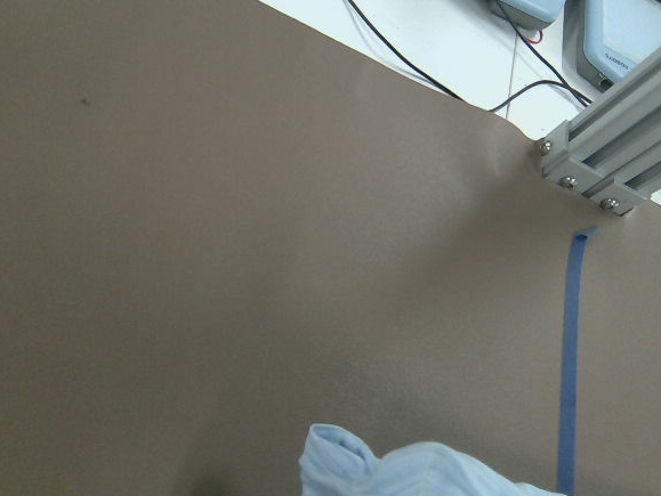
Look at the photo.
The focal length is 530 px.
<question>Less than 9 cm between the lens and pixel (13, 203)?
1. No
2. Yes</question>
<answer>1. No</answer>
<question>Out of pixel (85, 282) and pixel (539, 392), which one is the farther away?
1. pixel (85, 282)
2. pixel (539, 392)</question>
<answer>2. pixel (539, 392)</answer>
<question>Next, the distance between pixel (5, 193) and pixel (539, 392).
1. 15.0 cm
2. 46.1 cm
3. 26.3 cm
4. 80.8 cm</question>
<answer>3. 26.3 cm</answer>
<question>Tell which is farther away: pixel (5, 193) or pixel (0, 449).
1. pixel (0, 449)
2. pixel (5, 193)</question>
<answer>2. pixel (5, 193)</answer>
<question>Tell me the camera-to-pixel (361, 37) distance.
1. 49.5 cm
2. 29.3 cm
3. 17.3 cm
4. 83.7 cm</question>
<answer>1. 49.5 cm</answer>
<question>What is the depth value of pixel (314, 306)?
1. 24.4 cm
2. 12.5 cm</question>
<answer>1. 24.4 cm</answer>
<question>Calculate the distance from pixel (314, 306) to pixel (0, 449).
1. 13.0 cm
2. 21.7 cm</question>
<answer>1. 13.0 cm</answer>
